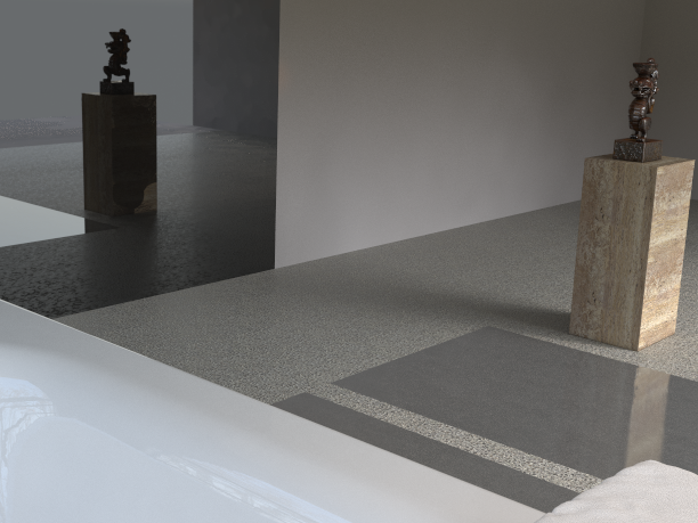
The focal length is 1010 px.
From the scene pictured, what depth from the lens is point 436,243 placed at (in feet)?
18.1

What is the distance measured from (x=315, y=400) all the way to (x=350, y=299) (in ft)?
3.92

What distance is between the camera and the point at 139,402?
1.84m

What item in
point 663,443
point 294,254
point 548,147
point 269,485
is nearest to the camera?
point 269,485

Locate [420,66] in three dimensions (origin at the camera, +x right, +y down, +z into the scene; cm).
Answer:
(38, -104, 539)

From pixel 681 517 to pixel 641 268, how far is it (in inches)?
104

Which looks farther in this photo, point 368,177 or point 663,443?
point 368,177

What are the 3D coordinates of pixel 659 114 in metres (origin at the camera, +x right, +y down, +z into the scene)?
(2.22, -1.05, 7.27)

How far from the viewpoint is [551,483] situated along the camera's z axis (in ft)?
8.85

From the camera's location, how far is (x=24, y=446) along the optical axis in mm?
1963

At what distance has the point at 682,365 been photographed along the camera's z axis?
12.1ft

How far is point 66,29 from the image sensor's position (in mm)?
3738

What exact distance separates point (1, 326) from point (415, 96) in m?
3.54

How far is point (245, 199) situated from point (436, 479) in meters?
3.16

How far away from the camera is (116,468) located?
1808 millimetres

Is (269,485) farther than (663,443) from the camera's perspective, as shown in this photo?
No

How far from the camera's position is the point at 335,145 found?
16.4ft

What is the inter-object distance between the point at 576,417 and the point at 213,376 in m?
1.18

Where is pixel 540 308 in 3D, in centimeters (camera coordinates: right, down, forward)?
(81, 20, 434)

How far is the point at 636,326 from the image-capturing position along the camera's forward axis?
380cm

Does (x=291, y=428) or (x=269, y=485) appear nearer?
(x=269, y=485)

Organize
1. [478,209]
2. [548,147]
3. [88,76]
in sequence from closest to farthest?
[88,76] < [478,209] < [548,147]

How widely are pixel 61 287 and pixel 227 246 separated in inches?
34.4
